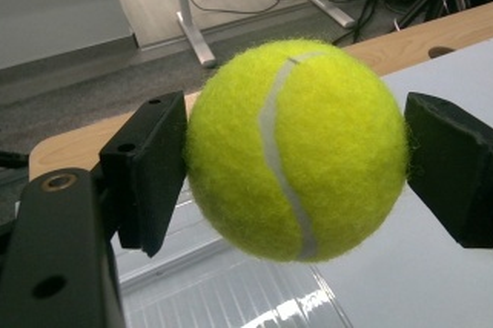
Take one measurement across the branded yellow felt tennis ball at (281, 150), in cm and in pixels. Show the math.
True size: about 6.6 cm
Endpoints: (186, 150), (406, 150)
Apparent size = 406 - 186 = 220 px
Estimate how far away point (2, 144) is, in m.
1.23
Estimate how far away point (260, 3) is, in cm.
195.8
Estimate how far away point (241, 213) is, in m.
0.09
